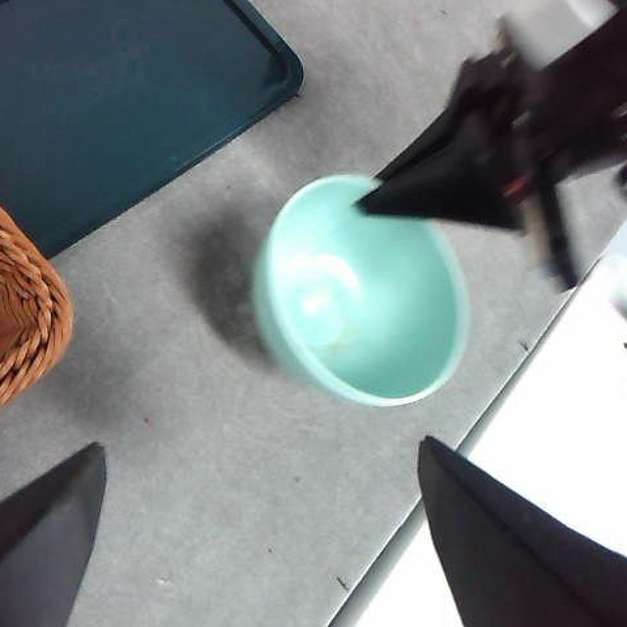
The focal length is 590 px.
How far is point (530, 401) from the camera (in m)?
0.418
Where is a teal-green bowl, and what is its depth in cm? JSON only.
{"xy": [361, 294], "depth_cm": 36.4}
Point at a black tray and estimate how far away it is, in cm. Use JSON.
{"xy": [76, 105], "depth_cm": 36.6}
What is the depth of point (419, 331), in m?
0.330
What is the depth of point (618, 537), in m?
0.407
